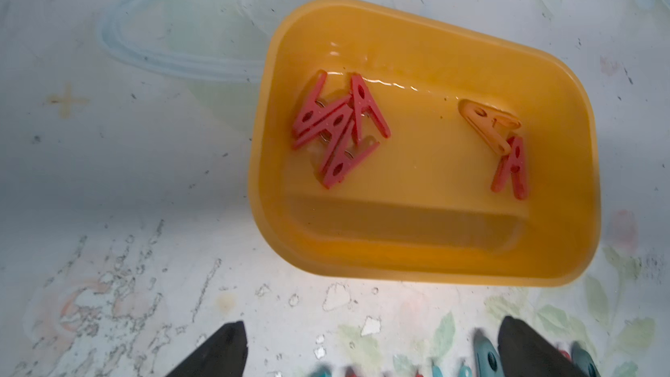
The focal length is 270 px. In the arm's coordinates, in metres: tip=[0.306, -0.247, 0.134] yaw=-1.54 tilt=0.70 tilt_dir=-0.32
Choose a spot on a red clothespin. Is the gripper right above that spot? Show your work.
Red clothespin: pixel (510, 168)
Going straight down, the gripper lands at: (329, 267)
Offset right in the picture ~ 0.172 m
Offset up in the picture ~ 0.080 m
Picture right, in the arm's axes = (cos(yaw), sin(yaw)) = (cos(-1.54), sin(-1.54)) = (0.031, -1.000)
Picture up, in the arm's axes = (-sin(yaw), cos(yaw)) = (1.000, 0.031)
Move = offset right * picture right + offset up * picture up = 0.172 * (0.031, -1.000) + 0.080 * (1.000, 0.031) = (0.085, -0.170) m
Target = tip + move = (0.306, -0.247) + (0.085, -0.170) = (0.391, -0.417) m
Length of the move = sqrt(0.085**2 + (-0.170)**2) = 0.190 m
Lined up (within 0.02 m)? 0.190 >= 0.02, so no
